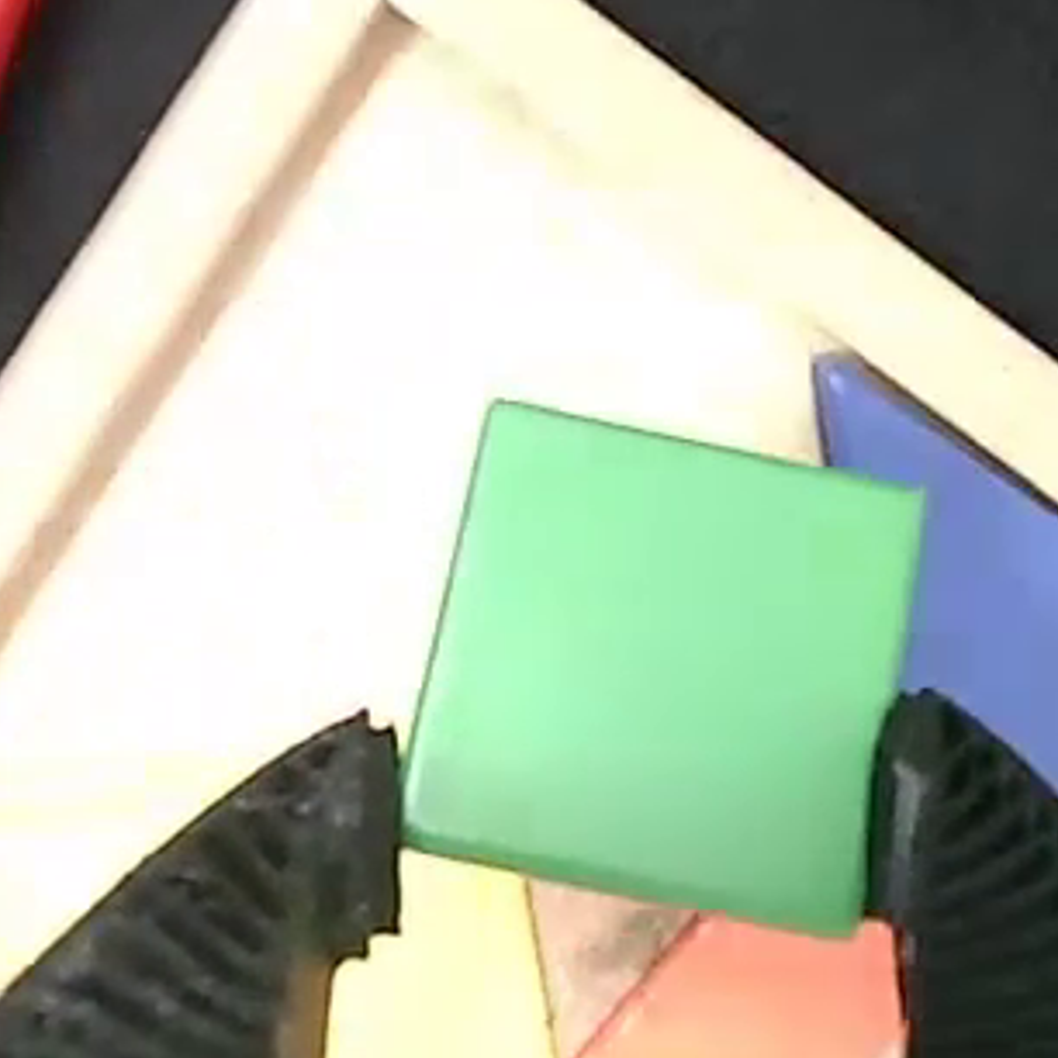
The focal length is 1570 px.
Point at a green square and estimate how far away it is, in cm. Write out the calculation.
Position in the image: (675, 613)
Edge pixels: (439, 621), (879, 715)
Apparent size = sqrt((879 - 439)**2 + (715 - 621)**2) = 450 px
Real size ~ 3.8 cm
Distance from the camera = focal length * real size / apparent size = 1570 * 3.8 / 450 = 13.3 cm
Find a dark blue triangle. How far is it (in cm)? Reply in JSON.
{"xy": [1052, 637], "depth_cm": 16.0}
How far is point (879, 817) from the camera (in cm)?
12.8
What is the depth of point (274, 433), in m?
0.160
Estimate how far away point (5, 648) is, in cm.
16.4
